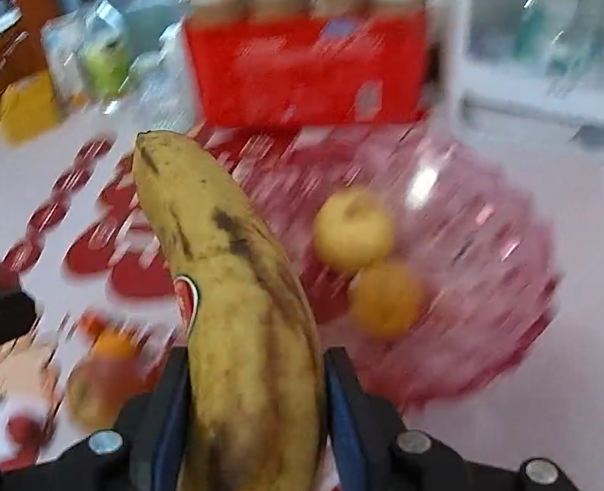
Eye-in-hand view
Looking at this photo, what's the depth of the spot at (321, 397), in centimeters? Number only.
10.1
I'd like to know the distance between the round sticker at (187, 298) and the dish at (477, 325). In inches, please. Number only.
10.4
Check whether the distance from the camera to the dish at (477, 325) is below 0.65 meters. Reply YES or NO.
YES
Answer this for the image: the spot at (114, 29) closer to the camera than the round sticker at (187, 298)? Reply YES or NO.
NO
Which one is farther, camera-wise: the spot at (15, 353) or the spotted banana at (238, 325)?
spot at (15, 353)
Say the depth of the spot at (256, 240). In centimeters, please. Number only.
11.5
